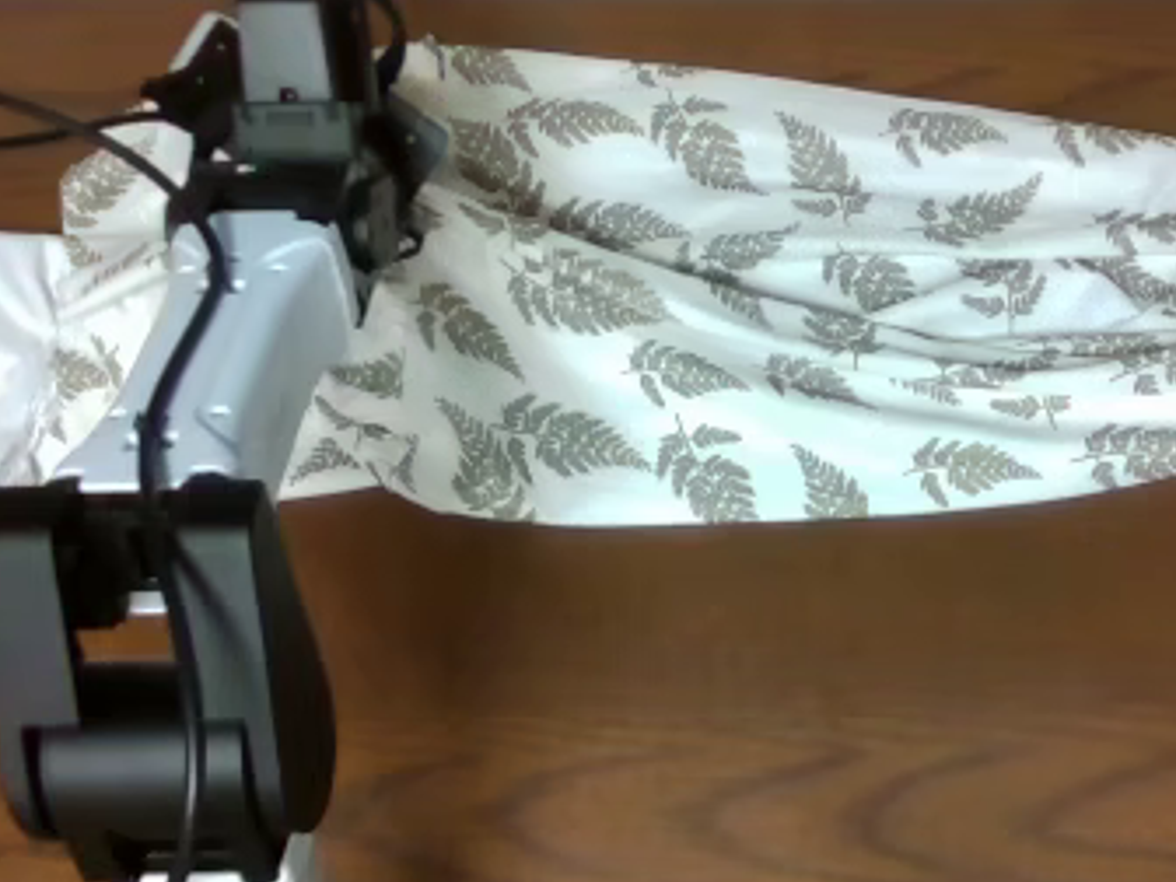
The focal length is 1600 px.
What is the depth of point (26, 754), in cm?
51.3
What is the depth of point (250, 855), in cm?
53.3
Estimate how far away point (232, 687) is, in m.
0.51
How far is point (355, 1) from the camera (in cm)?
71.3
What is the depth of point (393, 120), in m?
0.82
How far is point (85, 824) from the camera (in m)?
0.52
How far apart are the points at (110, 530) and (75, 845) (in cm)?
10.6
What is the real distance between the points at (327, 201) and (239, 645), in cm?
22.8
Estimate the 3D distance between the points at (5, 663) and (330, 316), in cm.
20.3
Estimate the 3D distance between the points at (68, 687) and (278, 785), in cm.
7.2
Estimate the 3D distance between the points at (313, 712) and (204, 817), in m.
0.05
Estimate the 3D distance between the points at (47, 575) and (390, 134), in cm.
40.1
